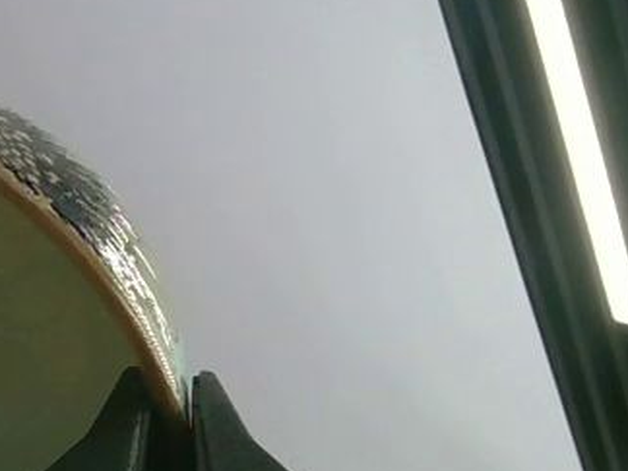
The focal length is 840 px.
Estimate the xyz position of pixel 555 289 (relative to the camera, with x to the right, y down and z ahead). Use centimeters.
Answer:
(77.4, 18.2, 291.3)

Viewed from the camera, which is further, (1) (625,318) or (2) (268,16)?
(1) (625,318)

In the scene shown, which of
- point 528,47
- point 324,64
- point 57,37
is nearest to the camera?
point 57,37

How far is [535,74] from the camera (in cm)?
255.8

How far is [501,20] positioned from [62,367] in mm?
2570

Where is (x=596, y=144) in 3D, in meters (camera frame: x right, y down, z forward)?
(0.744, -0.243, 2.426)

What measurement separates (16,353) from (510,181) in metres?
2.785

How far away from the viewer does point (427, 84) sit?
2.799 feet

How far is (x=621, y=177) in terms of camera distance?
2459 millimetres

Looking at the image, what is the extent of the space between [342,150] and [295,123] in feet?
0.184

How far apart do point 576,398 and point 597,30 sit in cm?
133.4

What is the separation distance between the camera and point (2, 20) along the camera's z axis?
0.642 m

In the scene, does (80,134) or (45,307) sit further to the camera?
(80,134)

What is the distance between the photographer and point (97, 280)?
12.1 cm

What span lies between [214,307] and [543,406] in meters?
0.436

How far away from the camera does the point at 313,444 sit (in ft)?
2.778

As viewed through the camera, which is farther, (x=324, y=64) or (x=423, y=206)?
(x=423, y=206)

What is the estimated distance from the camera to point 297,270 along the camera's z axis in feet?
2.651

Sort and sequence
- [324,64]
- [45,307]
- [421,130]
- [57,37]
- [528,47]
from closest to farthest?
[45,307] → [57,37] → [324,64] → [421,130] → [528,47]

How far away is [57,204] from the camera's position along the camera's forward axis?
0.123m

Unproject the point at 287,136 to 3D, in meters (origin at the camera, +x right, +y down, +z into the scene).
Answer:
(-0.028, -0.091, 0.784)

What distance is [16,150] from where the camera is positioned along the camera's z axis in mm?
127

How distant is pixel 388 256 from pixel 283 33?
0.801 feet
